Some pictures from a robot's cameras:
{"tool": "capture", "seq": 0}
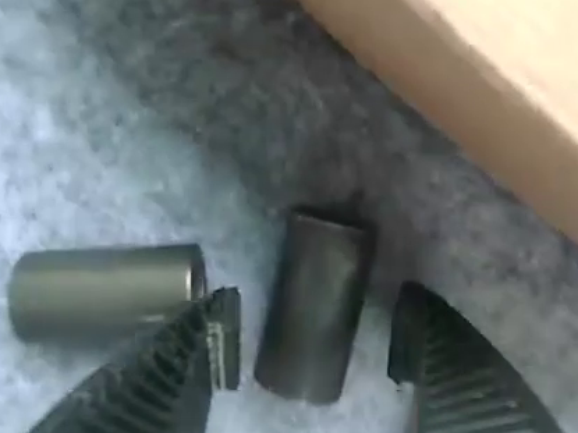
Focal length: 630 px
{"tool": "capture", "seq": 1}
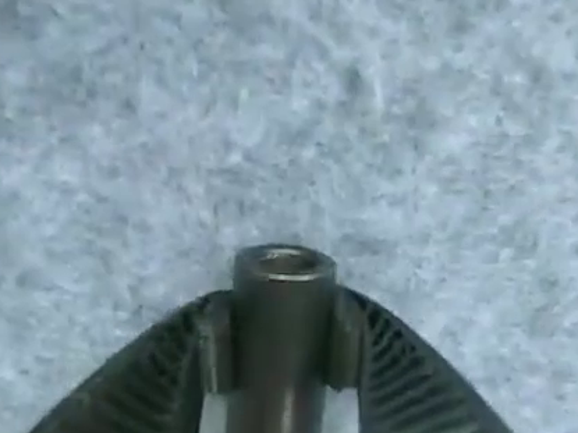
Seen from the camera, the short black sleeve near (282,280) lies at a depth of 10 cm.
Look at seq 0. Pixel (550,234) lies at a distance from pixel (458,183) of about 2 cm.
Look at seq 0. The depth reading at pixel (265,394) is 15 cm.
